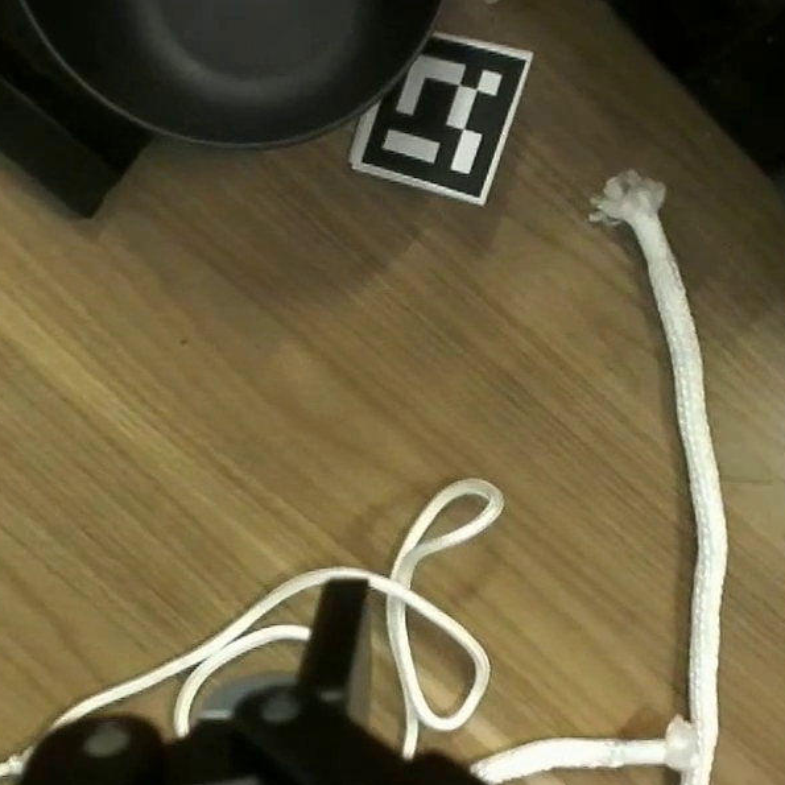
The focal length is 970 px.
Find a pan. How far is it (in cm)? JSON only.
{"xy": [242, 58], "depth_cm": 42.8}
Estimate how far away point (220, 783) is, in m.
0.111
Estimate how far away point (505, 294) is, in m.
0.457
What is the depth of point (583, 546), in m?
0.479
